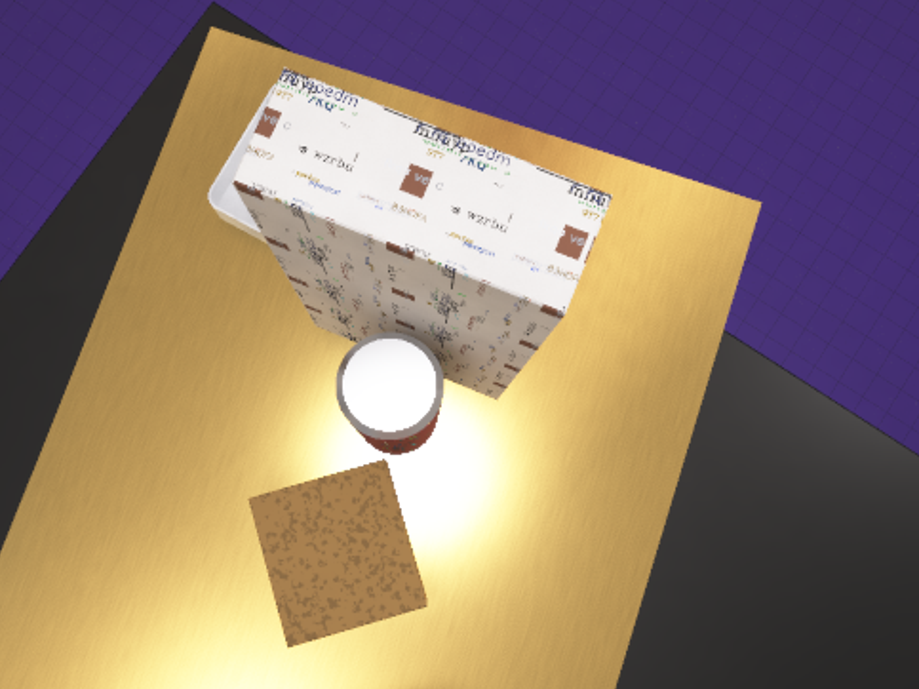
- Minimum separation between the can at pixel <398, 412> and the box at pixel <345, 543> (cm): 0.5
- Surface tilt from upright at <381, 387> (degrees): 90
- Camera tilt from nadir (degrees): 12
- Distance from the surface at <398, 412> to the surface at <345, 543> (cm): 12.0
